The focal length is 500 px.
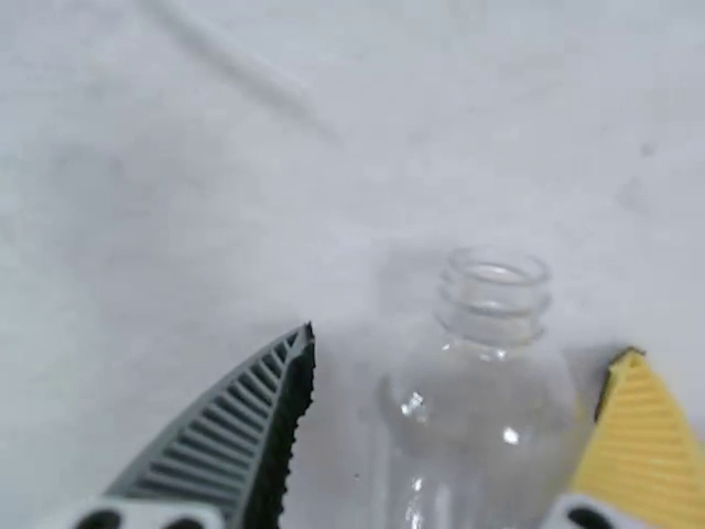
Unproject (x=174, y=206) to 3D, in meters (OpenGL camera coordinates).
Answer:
(-0.047, 0.016, -0.131)

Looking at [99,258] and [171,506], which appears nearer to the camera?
[171,506]

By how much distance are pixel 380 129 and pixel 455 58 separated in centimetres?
2.1

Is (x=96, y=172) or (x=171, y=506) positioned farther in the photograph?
(x=96, y=172)

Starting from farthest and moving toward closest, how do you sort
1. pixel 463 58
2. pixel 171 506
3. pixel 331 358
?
pixel 331 358 → pixel 463 58 → pixel 171 506

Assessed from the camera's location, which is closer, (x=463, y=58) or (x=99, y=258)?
(x=463, y=58)

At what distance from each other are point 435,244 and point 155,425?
0.11 meters

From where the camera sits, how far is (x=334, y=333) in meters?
0.14

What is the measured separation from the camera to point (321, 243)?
0.13m

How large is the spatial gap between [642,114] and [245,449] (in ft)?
0.33

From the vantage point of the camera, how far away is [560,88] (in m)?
0.10

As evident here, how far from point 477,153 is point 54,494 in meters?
0.19

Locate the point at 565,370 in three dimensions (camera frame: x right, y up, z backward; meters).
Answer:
(0.051, -0.025, -0.121)

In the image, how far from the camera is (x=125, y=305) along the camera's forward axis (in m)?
0.15

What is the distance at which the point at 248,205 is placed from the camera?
126mm

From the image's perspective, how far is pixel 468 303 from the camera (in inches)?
4.79

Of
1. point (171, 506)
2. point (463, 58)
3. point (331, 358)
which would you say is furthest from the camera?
point (331, 358)

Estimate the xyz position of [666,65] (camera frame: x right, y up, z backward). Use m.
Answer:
(0.059, 0.038, -0.095)

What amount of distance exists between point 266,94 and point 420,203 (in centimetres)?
4.4

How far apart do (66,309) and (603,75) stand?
15.5 centimetres

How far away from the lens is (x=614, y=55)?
9.6 cm

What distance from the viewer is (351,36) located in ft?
0.35

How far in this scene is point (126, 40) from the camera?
11.8cm
